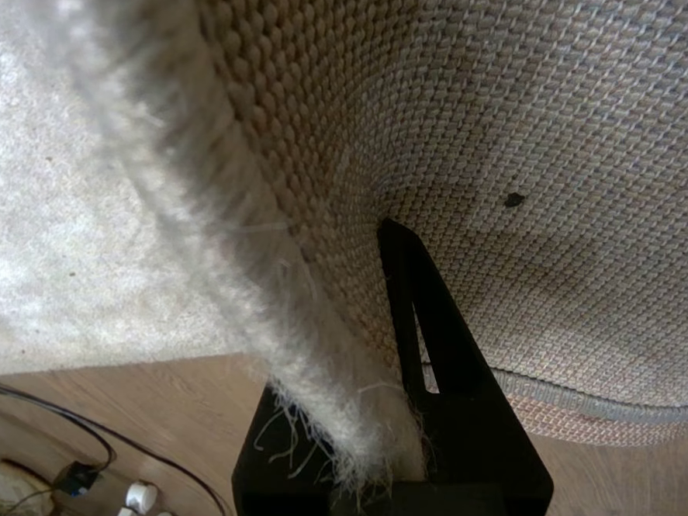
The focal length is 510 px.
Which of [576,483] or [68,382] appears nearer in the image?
[576,483]

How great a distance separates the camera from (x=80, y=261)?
1.304ft

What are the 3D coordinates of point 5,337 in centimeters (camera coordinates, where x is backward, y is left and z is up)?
(-54.4, 37.4, -8.8)

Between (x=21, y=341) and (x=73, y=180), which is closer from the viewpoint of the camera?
(x=73, y=180)

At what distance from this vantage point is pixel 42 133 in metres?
0.30

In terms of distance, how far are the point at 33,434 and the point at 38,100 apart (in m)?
0.75

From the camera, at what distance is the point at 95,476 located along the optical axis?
0.89 m

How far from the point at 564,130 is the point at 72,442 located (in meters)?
0.89

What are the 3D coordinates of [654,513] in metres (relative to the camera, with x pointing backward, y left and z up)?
(-0.466, -0.281, -0.231)

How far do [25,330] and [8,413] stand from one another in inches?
14.31

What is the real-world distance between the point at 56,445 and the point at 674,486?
87.1 cm

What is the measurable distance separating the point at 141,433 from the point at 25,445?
0.39m

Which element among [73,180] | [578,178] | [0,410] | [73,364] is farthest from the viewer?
[0,410]

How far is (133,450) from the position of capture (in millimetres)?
738

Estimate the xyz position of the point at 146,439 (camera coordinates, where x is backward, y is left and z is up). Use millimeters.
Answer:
(-689, 273, -252)

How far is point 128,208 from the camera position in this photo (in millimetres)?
340

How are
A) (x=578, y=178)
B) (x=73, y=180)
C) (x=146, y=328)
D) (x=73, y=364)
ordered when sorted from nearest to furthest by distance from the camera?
(x=578, y=178) → (x=73, y=180) → (x=146, y=328) → (x=73, y=364)

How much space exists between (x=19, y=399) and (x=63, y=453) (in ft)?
0.65

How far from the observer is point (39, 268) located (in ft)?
1.38

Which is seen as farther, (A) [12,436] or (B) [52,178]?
(A) [12,436]

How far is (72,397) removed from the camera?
64.9 cm

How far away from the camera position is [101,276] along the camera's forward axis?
0.41 m

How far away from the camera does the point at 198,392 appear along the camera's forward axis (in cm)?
52.8
